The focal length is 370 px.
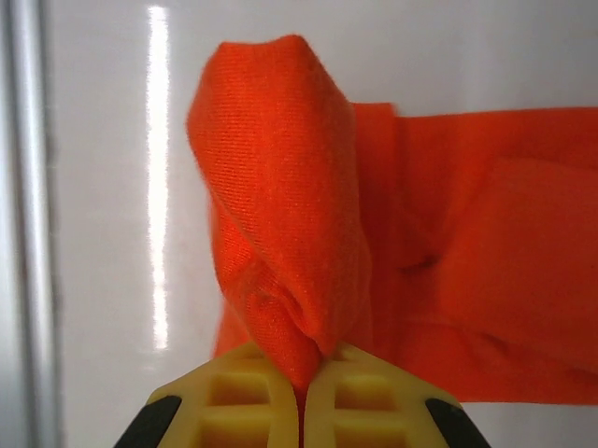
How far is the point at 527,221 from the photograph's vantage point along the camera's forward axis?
0.18 meters

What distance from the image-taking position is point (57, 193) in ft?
0.65

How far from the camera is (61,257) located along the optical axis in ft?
0.67

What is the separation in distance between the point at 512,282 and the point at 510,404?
3.26 inches

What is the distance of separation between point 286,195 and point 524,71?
0.18 metres

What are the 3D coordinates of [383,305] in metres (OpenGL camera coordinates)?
(0.044, -0.042, -0.188)

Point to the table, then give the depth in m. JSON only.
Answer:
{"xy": [103, 187], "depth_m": 0.198}

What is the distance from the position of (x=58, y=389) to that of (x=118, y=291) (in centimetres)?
7.3

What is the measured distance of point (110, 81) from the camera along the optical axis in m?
0.19

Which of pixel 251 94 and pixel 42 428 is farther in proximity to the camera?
pixel 42 428

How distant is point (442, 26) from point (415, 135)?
0.182 feet

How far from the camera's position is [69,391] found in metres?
0.22

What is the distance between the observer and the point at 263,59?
0.201ft

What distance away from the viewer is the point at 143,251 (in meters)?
0.20

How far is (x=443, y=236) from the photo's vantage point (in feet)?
0.62

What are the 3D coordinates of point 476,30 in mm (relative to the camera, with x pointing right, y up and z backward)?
(89, 96, -181)

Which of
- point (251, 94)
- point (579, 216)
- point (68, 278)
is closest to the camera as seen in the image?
point (251, 94)

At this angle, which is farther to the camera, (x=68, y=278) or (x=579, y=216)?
(x=68, y=278)
